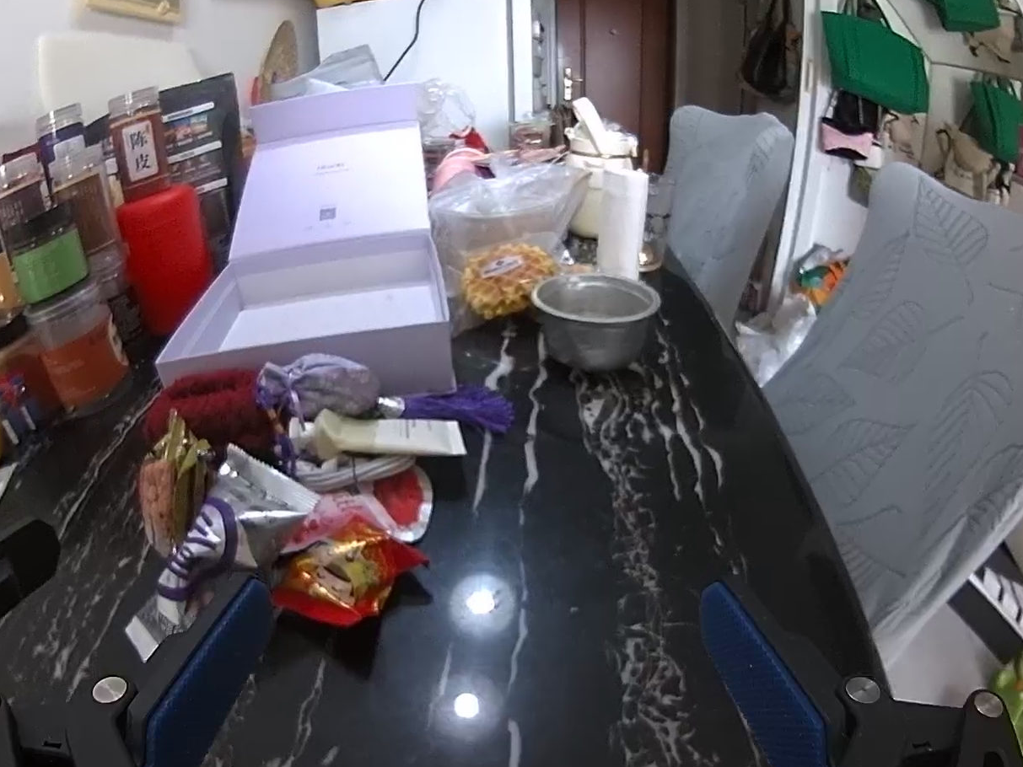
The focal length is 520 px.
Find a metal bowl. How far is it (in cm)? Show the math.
Location: (612, 337)
Opposite edges: (541, 321), (651, 321)
Size in the image = 651 - 541 = 110 px
Actual size ≈ 7.9 cm
Distance from the camera = focal length × actual size / size in the image = 520 × 7.9 / 110 = 37.3 cm
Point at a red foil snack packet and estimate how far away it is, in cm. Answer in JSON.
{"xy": [340, 580], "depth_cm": 21.8}
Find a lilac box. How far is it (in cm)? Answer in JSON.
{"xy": [331, 268], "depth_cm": 51.4}
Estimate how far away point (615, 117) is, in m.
3.366
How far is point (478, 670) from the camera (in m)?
0.207
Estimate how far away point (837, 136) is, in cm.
133.6
